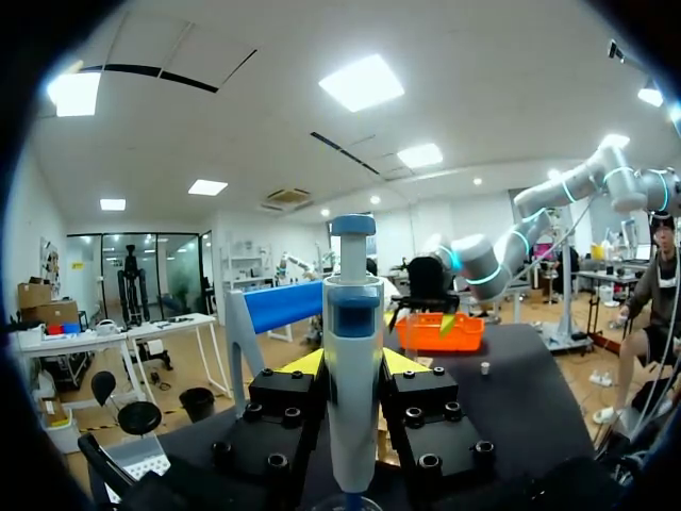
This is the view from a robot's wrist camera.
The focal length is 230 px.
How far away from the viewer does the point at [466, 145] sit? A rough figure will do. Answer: 106 inches.
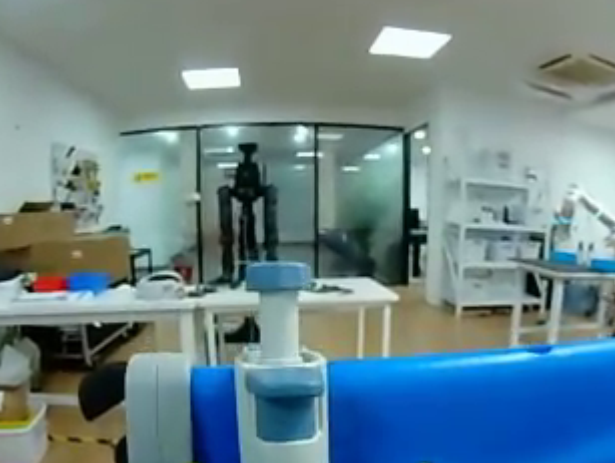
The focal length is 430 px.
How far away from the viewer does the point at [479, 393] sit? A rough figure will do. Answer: 5 inches.
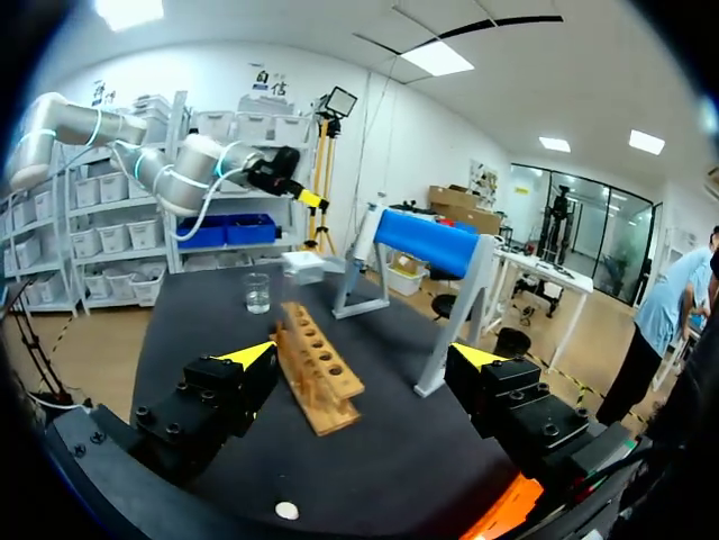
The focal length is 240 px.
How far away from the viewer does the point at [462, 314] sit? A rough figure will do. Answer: 13 inches.
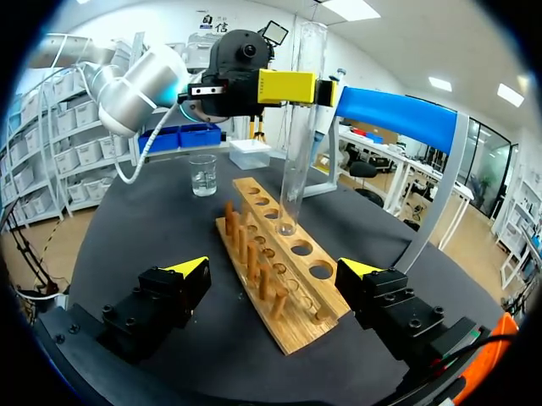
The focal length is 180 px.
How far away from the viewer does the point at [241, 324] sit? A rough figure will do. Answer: 6 inches.
